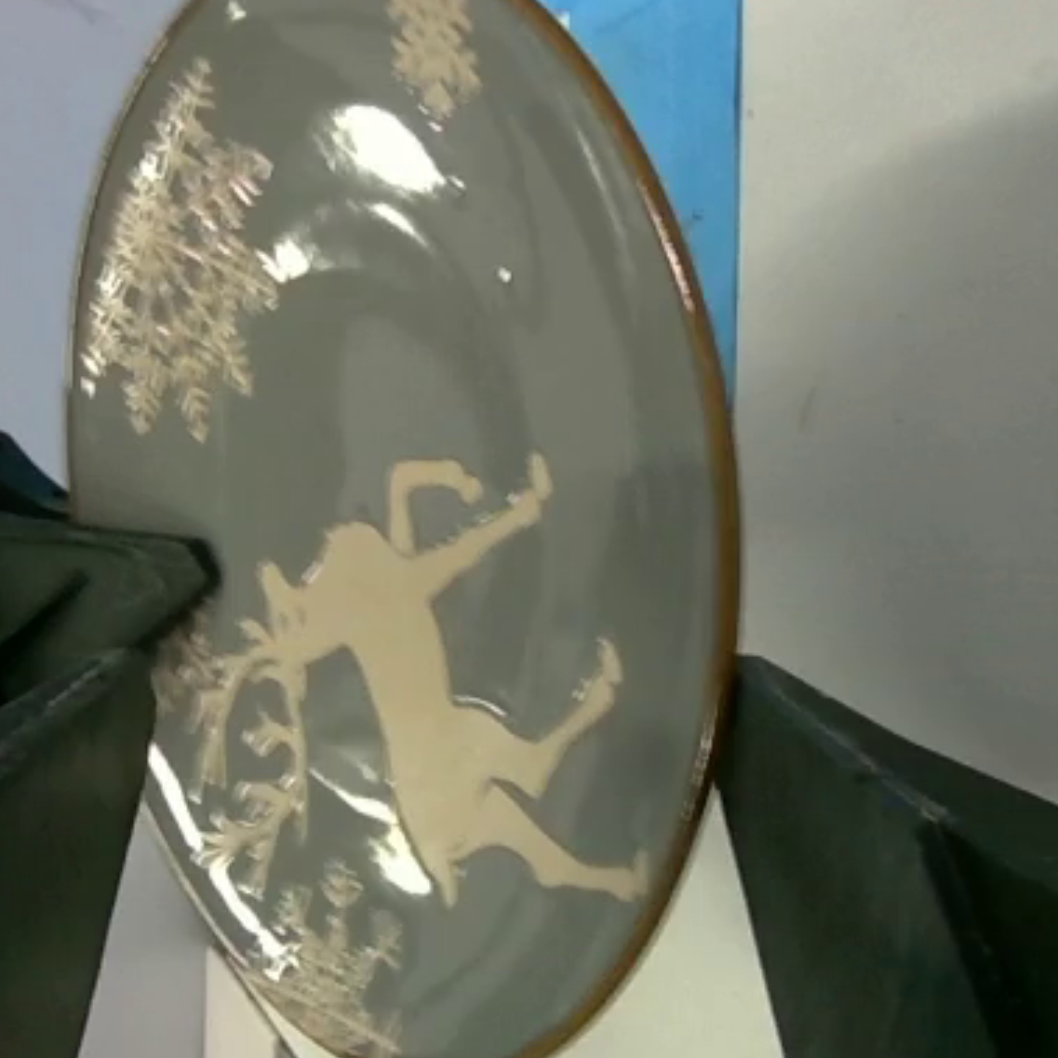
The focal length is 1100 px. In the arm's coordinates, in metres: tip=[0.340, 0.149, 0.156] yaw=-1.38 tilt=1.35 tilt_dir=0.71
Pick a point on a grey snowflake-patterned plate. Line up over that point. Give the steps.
Grey snowflake-patterned plate: at (395, 353)
Going straight down, the gripper lands at: (585, 671)
Gap right in the image ≈ -0.040 m
Gap up in the image ≈ 0.058 m
Image right, in the arm's axes = (cos(yaw), sin(yaw)) = (cos(-1.38), sin(-1.38)) = (0.190, -0.982)
Image up, in the arm's axes = (-sin(yaw), cos(yaw)) = (0.982, 0.190)
Move = gap right · image right + gap up · image up = -0.040 · (0.190, -0.982) + 0.058 · (0.982, 0.190) = (0.049, 0.050) m
Goal = tip + move = (0.340, 0.149) + (0.049, 0.050) = (0.389, 0.199) m
Distance to move = √(0.049² + 0.050²) = 0.070 m
Lined up to begin with (within 0.02 m)? 0.070 ≥ 0.02, so no
